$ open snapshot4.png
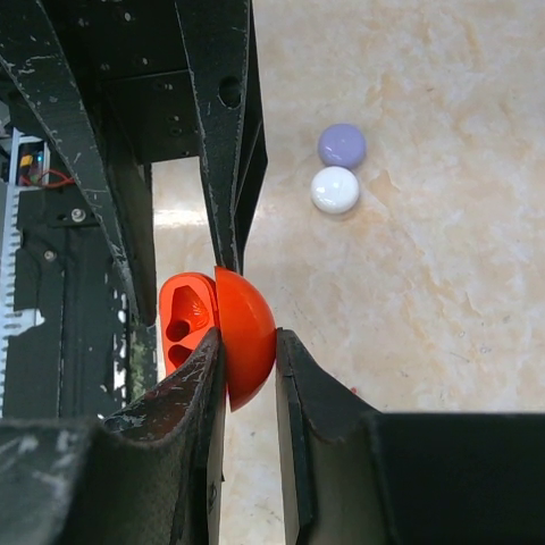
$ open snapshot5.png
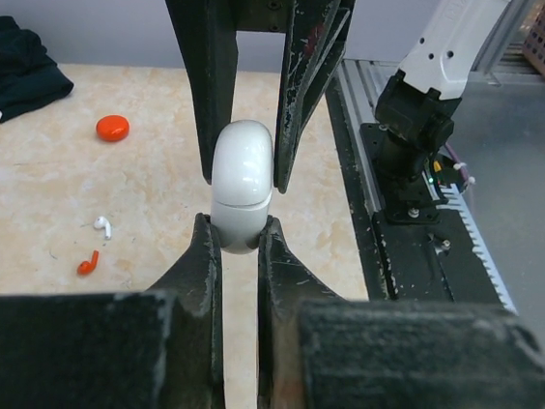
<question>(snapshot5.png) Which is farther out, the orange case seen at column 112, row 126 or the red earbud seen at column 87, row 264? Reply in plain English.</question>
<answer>Probably the orange case.</answer>
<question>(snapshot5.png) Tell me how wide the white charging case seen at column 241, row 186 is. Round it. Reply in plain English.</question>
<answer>Somewhere near 2 cm.</answer>
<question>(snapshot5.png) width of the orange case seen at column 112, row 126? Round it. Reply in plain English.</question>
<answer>Probably around 5 cm.</answer>
